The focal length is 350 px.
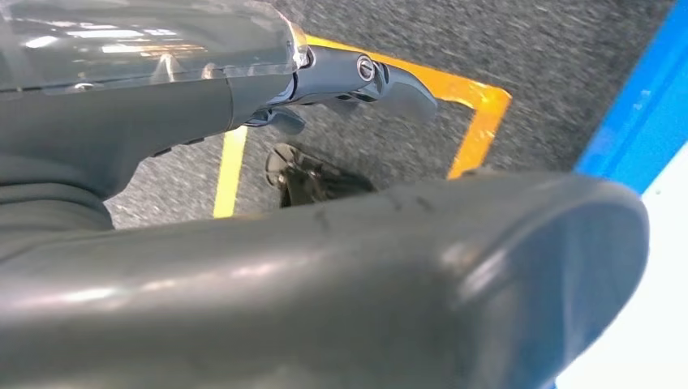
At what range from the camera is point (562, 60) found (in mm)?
151

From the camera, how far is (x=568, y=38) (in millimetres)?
148

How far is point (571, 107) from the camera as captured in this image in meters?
0.156

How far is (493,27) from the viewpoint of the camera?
6.03 inches

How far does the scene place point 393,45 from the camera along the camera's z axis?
0.537 ft

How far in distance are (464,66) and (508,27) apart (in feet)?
0.077

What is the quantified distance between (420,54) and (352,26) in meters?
0.035

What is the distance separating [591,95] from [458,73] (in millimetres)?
58

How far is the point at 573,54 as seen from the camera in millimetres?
150

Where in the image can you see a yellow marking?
(479,121)

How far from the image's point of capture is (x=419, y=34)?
6.29 inches

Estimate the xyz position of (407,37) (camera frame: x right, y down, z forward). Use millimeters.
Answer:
(29, -74, 161)

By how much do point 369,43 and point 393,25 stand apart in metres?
0.013

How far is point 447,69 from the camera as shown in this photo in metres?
0.162

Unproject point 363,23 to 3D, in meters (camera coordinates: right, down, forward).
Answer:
(0.008, -0.082, 0.163)
